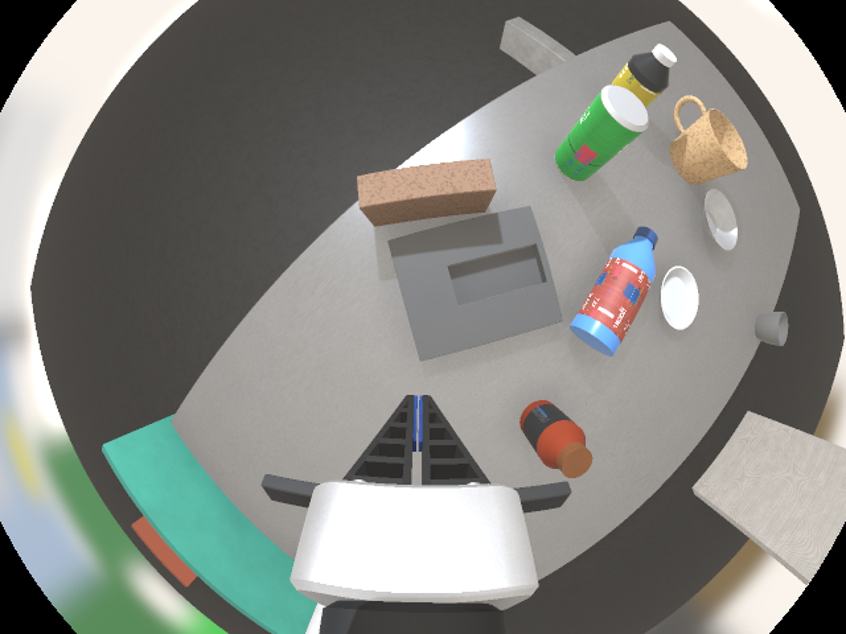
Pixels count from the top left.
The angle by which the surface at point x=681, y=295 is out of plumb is 88 deg.
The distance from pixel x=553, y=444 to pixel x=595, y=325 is 12.1 centimetres.
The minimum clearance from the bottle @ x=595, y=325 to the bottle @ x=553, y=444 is 7.9 centimetres.
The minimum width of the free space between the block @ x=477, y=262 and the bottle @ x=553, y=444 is 8.5 centimetres.
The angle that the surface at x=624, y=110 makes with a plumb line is 89 deg.
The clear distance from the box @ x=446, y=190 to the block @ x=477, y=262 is 0.9 centimetres.
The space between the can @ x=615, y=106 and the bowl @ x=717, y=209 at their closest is 19.2 centimetres.
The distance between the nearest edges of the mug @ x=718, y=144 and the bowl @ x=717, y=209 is 1.3 centimetres.
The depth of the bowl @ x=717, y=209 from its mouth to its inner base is 2.8 centimetres.
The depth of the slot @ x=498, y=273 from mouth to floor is 1.4 centimetres.
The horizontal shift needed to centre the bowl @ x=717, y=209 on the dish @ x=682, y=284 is 16.3 centimetres.
